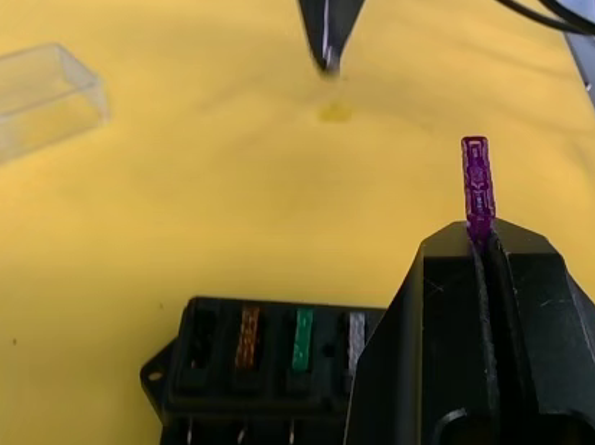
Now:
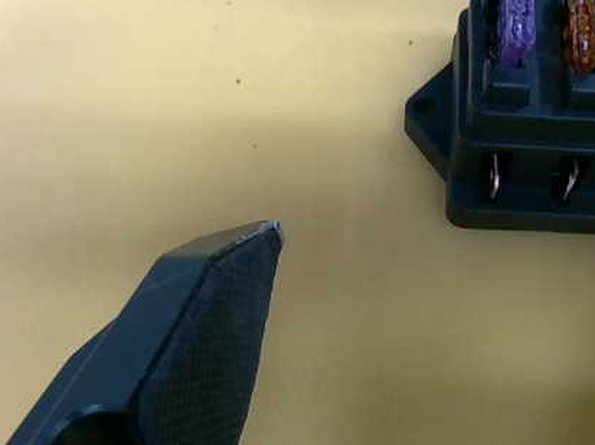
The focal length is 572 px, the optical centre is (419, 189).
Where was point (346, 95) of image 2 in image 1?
[103, 353]
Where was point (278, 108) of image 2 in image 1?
[46, 365]
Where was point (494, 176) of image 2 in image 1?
[189, 432]
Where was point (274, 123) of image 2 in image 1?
[40, 378]
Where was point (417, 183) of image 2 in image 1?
[144, 426]
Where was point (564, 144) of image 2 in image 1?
[231, 413]
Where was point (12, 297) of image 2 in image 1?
out of view
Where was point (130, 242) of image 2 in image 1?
out of view
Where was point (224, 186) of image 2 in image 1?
out of view
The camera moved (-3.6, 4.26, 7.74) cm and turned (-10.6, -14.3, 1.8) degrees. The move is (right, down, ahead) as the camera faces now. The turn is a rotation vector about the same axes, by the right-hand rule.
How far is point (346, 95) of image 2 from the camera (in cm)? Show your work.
Same point in image 1: (103, 353)
Lens distortion: small
With the camera's turn undone = (103, 353) rotated by (10.6, 14.3, -1.8) degrees = (280, 239)
Disparity in y = 239 − 95 = 144 px
Pixels from centre = 239 − 189 = 50 px
Depth = (focal length × move down − pixels from centre × move ahead) ÷ disparity = (572 × 4.26 − 50 × 7.74) ÷ 144 = (2436.72 − 387) ÷ 144 = 2049.72 ÷ 144 = 14.2 cm
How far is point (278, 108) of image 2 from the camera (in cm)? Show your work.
Same point in image 1: (46, 365)
Lens distortion: too large to triangulate
Depth by eye ≈ 13.6 cm
